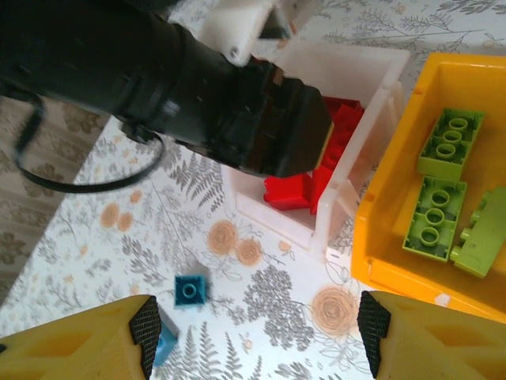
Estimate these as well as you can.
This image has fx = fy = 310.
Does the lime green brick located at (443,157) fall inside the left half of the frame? No.
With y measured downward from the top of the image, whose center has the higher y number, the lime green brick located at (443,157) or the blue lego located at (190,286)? The blue lego.
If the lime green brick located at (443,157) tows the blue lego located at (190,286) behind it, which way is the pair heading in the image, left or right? Right.
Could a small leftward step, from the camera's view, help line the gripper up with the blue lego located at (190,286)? Yes.
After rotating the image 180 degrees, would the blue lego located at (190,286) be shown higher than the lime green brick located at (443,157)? Yes.
